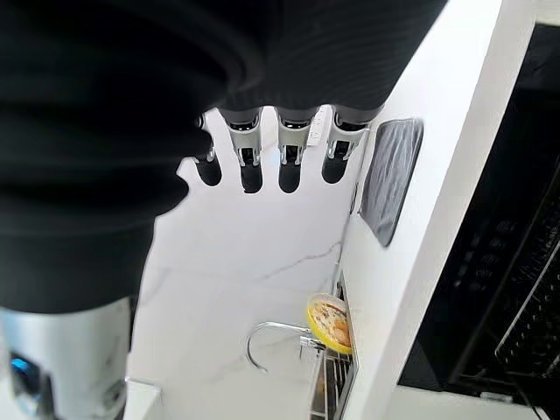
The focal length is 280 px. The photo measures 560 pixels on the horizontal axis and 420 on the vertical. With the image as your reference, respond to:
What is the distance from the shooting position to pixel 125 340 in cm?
7.0

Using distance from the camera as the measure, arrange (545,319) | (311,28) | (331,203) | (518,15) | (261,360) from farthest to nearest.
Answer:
1. (261,360)
2. (331,203)
3. (545,319)
4. (518,15)
5. (311,28)

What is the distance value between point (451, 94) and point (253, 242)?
2.524 feet

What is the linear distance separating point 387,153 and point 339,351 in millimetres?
473

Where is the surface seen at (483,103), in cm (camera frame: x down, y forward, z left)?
(-13.8, 31.9, -24.8)

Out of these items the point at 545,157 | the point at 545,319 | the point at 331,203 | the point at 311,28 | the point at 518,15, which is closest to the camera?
the point at 311,28

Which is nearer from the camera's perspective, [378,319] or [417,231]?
[417,231]

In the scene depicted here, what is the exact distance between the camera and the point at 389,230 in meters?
0.512

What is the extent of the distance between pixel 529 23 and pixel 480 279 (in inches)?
13.09

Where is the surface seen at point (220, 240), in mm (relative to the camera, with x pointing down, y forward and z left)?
(63, 1056, 180)

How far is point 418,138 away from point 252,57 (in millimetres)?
480

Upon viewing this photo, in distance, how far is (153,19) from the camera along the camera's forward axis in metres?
0.043

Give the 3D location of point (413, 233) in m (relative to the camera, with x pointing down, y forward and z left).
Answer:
(0.014, 0.416, -0.218)

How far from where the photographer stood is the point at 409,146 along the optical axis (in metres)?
0.488

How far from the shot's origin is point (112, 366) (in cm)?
6.7

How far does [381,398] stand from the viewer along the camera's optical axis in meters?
0.468

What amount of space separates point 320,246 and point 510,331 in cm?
59.5

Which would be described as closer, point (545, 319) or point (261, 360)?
point (545, 319)

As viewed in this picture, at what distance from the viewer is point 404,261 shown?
16.94 inches

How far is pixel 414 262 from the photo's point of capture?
0.395m

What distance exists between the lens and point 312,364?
118.6cm

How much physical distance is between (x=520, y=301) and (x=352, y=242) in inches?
17.61

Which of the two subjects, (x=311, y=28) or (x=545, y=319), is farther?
(x=545, y=319)
